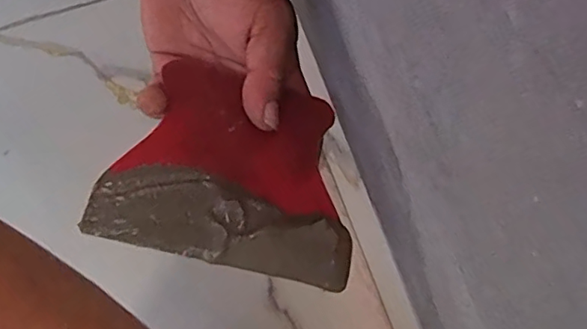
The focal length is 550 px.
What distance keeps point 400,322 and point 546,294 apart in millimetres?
261

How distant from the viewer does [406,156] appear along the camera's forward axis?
24.3 centimetres

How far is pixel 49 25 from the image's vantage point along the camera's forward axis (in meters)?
0.47

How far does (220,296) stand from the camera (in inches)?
16.69

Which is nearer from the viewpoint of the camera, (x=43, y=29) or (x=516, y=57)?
(x=516, y=57)

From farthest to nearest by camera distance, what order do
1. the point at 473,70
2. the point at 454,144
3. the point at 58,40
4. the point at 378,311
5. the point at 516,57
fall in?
the point at 58,40, the point at 378,311, the point at 454,144, the point at 473,70, the point at 516,57

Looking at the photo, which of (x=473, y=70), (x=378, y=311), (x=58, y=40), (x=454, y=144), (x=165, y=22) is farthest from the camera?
(x=58, y=40)

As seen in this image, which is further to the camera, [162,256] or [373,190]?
[162,256]

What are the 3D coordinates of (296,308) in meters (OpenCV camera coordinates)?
(0.002, 0.108, 0.415)

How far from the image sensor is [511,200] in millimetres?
162

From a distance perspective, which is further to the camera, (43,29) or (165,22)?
(43,29)

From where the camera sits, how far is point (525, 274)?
0.555ft

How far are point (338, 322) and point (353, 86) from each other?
199 millimetres

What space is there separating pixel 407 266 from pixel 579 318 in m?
0.15

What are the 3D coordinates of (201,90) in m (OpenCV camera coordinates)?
(-0.050, -0.040, 0.301)

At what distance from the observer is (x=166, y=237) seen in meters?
0.26

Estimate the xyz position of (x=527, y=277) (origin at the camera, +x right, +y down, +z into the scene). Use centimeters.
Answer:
(7.2, 3.4, 17.0)

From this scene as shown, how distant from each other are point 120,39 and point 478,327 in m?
0.38

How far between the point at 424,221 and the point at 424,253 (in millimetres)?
22

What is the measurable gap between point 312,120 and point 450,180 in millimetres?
123

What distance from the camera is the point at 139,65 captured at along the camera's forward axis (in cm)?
47.4

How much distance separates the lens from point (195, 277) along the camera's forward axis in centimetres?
42.8

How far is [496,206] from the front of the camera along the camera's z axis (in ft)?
0.57
